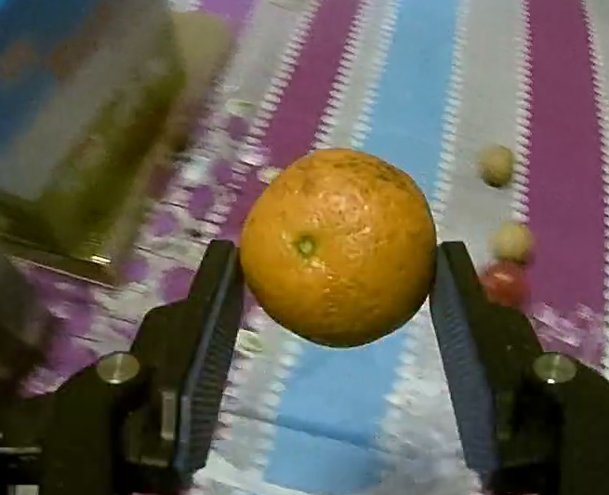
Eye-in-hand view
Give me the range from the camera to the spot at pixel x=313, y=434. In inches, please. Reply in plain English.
The estimated depth of the spot at pixel x=313, y=434 from the camera is 11.9 inches.
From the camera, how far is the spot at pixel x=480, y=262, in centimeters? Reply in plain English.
The distance from the camera to the spot at pixel x=480, y=262 is 34.7 centimeters.
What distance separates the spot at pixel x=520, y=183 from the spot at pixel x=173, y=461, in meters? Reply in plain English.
Between the spot at pixel x=520, y=183 and the spot at pixel x=173, y=461, the distance is 0.351 meters.
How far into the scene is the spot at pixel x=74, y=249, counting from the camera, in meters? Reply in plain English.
The depth of the spot at pixel x=74, y=249 is 0.328 meters.
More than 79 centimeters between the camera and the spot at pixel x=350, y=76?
nope
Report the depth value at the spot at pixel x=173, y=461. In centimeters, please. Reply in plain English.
The distance from the camera to the spot at pixel x=173, y=461 is 7.2 centimeters.
